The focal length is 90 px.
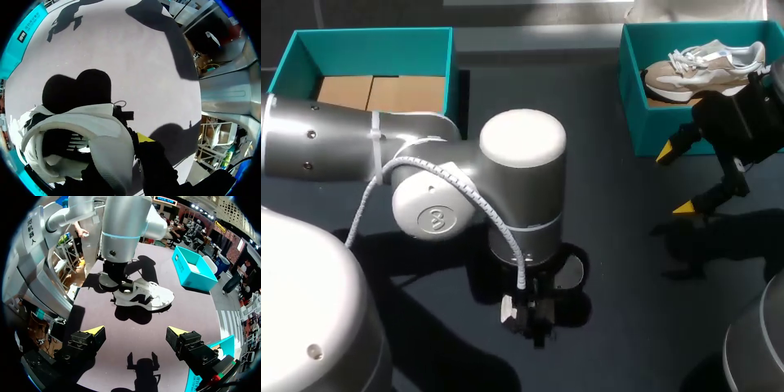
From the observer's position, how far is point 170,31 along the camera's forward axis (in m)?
0.185

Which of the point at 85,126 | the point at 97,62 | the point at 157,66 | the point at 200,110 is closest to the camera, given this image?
the point at 85,126

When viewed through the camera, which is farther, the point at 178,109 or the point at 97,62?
the point at 178,109

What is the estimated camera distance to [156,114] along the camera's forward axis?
16.9 cm

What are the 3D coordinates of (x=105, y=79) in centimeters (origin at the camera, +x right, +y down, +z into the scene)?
(-4.5, -3.8, 15.3)

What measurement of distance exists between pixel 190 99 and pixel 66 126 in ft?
0.843

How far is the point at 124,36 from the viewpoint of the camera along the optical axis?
0.527ft

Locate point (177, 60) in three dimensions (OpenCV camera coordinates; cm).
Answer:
(12.3, -10.3, 18.2)

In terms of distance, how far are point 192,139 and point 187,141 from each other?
27 millimetres

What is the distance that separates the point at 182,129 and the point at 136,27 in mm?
293

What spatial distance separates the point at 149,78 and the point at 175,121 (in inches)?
4.54

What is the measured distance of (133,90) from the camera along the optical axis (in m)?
0.162

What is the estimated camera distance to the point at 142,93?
165 millimetres

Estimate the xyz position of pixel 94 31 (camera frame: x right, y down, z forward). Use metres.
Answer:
(-0.087, -0.167, 0.149)

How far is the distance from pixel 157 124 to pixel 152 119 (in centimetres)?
1.6

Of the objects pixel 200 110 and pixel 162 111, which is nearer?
pixel 162 111

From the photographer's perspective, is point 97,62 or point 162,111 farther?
point 162,111

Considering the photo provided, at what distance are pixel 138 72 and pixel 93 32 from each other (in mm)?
154

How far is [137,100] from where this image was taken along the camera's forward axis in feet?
0.533

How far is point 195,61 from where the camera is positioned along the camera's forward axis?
1149mm

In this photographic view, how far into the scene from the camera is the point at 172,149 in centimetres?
17.7

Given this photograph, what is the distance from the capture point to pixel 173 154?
0.179 m

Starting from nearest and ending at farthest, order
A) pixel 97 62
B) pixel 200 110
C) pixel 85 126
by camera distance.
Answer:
pixel 85 126, pixel 97 62, pixel 200 110
